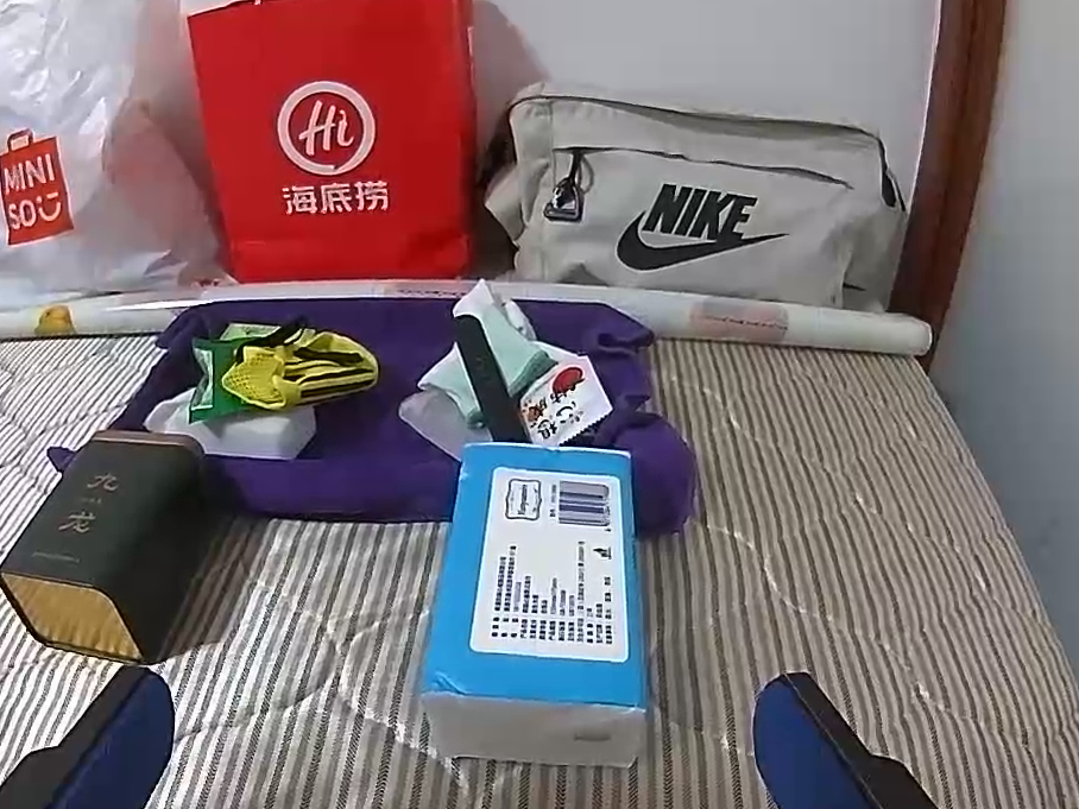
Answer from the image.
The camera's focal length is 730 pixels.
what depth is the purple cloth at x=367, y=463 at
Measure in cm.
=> 41.3 centimeters
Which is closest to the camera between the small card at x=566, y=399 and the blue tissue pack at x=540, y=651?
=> the blue tissue pack
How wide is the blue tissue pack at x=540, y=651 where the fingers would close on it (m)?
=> 0.087 meters
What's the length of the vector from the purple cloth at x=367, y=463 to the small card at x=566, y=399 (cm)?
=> 13.2 centimeters
